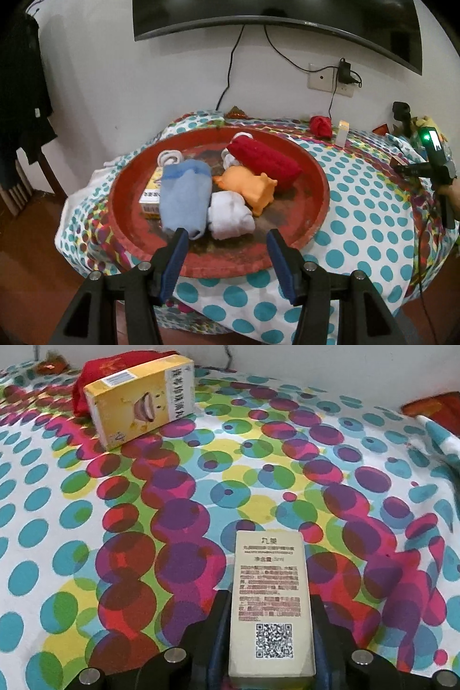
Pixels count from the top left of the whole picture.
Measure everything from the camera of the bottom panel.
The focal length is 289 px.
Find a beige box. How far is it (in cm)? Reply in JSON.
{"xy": [272, 605], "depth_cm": 10.2}
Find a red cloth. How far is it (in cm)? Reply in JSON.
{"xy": [101, 368], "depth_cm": 19.4}
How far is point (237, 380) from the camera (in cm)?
28.3
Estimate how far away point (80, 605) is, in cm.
11.8
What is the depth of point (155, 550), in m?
0.144
